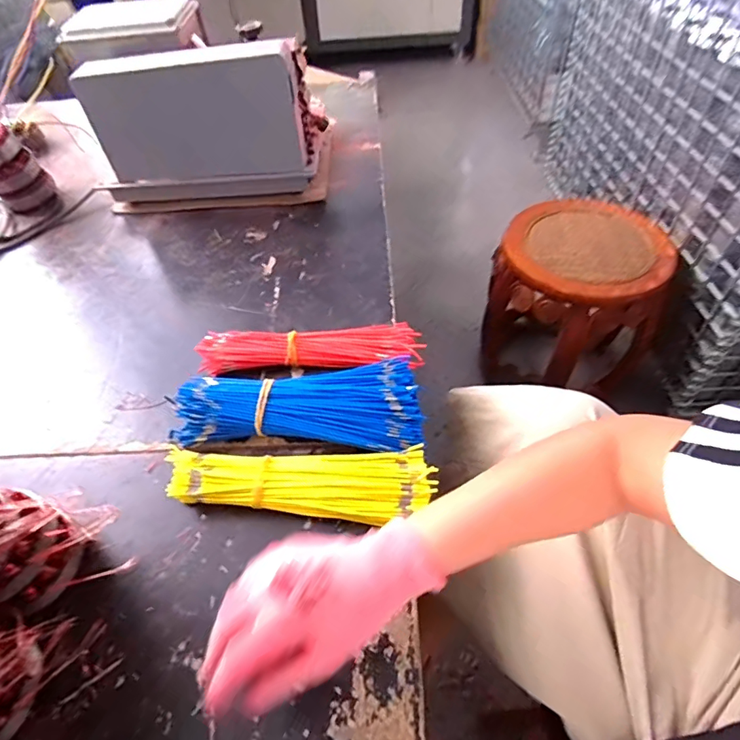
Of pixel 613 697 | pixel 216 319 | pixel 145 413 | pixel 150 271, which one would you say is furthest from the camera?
pixel 150 271

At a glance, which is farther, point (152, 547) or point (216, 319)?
point (216, 319)

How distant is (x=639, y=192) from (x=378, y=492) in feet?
3.19

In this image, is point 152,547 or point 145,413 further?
point 145,413

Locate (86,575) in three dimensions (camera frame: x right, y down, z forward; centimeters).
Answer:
(-24.1, 17.5, 40.2)

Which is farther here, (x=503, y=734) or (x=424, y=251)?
(x=424, y=251)

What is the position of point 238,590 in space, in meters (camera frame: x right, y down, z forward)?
(-0.088, 0.148, 0.317)

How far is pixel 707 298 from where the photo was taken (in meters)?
0.86

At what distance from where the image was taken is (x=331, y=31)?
2.40 m

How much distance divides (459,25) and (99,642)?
288.6 centimetres

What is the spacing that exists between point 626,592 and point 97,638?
0.45 meters

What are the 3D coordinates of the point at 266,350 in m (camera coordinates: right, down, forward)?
(-0.117, -0.023, 0.533)

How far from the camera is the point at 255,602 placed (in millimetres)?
297

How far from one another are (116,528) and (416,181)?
70.96 inches

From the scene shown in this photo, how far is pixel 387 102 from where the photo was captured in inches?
87.38

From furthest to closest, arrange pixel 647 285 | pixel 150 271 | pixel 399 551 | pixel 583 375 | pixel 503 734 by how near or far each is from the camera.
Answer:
pixel 583 375 > pixel 647 285 > pixel 503 734 > pixel 150 271 > pixel 399 551

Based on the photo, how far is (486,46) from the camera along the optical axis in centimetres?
223.9

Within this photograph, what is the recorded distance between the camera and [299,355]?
0.53 meters

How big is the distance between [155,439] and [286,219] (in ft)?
1.29

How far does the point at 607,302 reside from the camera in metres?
0.84

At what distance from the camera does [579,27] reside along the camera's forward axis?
122.4 cm

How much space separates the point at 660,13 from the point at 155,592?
1259mm

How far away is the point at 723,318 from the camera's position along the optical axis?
822mm
